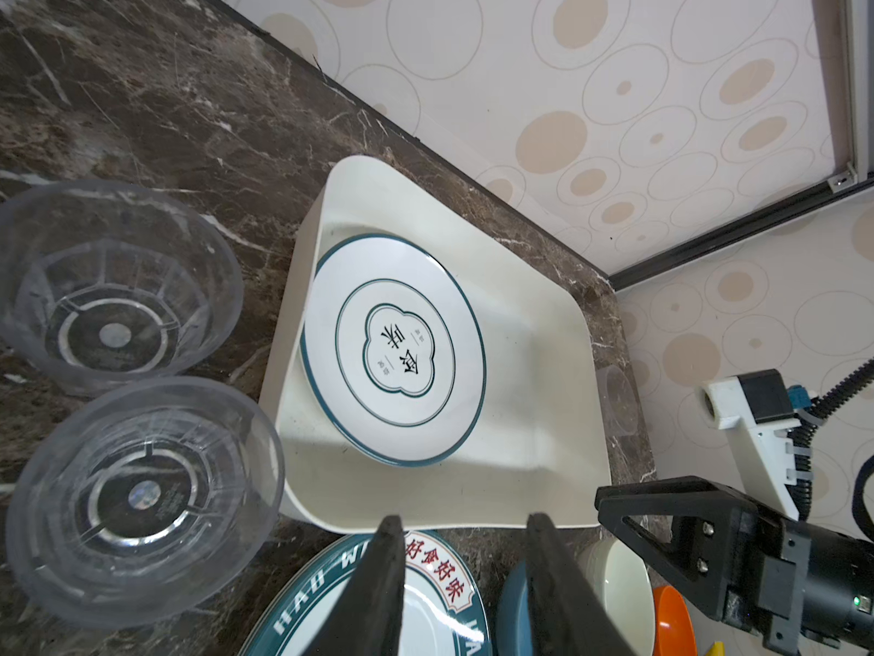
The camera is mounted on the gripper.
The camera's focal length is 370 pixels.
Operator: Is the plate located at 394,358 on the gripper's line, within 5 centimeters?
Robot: No
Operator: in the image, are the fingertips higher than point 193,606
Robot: Yes.
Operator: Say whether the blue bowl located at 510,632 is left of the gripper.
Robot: No
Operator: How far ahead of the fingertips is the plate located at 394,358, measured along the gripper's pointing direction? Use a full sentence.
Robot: The approach-axis offset between the TCP and the plate located at 394,358 is 22.2 centimeters.
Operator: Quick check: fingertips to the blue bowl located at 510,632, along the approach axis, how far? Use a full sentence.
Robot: The forward distance from the fingertips along the gripper's pointing direction to the blue bowl located at 510,632 is 10.8 centimeters.
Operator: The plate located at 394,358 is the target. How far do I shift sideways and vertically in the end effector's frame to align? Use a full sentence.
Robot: Aligning the claw with the plate located at 394,358 in gripper coordinates takes 5.9 centimeters left and 8.3 centimeters down.
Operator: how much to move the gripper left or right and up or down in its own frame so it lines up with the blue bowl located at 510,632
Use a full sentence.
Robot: The in-plane displacement from the gripper axis to the blue bowl located at 510,632 amounts to 4.2 centimeters right and 26.6 centimeters down.
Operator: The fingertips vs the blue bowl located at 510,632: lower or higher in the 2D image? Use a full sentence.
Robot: In the 2D image, the fingertips appear higher than the blue bowl located at 510,632.
